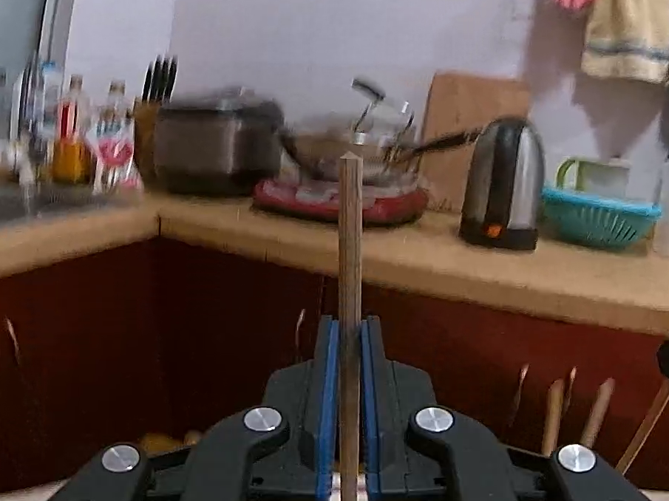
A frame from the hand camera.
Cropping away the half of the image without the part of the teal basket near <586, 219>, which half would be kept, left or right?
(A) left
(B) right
(B) right
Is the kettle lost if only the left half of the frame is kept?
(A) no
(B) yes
(B) yes
